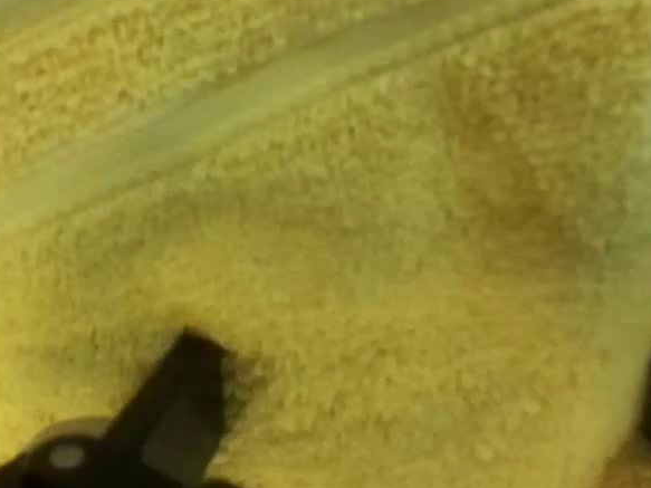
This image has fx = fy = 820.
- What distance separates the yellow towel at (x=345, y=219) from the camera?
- That's 0.133 m.
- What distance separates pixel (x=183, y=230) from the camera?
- That's 0.134 m.
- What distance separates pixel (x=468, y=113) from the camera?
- That's 0.126 m.
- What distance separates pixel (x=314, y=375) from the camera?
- That's 0.143 m.
